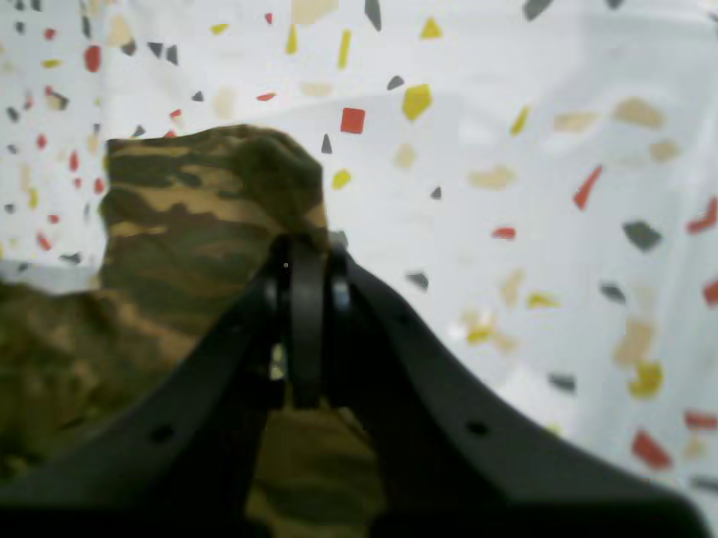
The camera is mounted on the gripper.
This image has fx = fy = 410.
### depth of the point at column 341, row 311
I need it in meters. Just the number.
0.090

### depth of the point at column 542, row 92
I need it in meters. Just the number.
0.137

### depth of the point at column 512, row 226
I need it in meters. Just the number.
0.146

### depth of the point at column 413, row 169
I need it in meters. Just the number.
0.151

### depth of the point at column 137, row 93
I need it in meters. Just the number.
0.184

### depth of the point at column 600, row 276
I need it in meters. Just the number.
0.143

